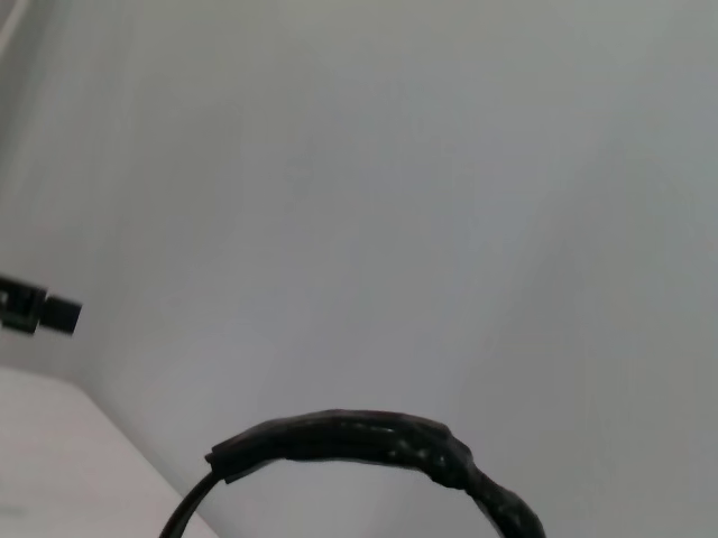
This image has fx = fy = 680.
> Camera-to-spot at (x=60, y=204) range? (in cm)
93 cm
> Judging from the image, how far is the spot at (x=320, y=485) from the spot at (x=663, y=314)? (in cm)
28 cm
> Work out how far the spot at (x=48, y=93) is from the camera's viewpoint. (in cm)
106 cm
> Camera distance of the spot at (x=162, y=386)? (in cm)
69 cm
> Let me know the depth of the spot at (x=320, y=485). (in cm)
53 cm
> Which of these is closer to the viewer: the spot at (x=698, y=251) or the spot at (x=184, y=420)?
the spot at (x=698, y=251)
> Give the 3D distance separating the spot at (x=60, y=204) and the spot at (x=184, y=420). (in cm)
44 cm
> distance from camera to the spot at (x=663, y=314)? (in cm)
40 cm
